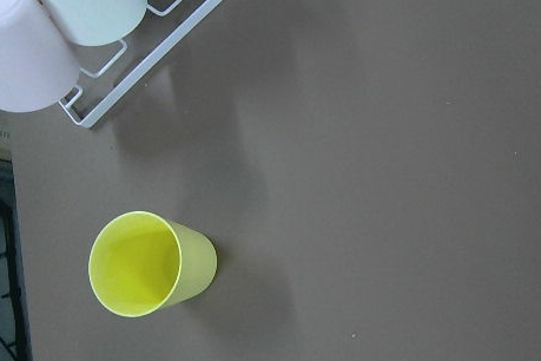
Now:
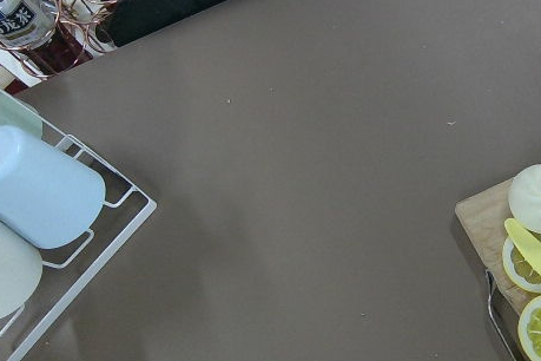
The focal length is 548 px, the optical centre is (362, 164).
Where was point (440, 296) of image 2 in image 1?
[531, 97]
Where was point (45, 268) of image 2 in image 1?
[148, 11]
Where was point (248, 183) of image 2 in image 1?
out of view
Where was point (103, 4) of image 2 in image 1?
out of view
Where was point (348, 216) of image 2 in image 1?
[449, 4]
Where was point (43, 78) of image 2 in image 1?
out of view
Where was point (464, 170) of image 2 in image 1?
out of view
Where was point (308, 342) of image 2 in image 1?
[389, 121]
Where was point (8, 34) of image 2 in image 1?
out of view
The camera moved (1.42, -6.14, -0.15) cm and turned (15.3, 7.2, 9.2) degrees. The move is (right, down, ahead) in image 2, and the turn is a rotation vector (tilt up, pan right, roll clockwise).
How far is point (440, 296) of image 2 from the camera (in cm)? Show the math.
Same point in image 1: (531, 97)
Lens distortion: small
With the camera's turn undone = (531, 97) rotated by (-15.3, -7.2, -9.2) degrees = (457, 224)
Parallax in y = 224 - 296 = -72 px
Pixels from centre = 224 - 164 = 60 px
Depth = (focal length * move down - pixels from centre * move ahead) / parallax = (548 * (-6.14) - 60 * (-0.15)) / (-72) = (-3364.72 - (-9)) / (-72) = -3355.72 / (-72) = 46.6 cm
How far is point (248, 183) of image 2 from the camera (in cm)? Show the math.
Same point in image 1: out of view, so can't triangulate
Depth ~ 53.5 cm
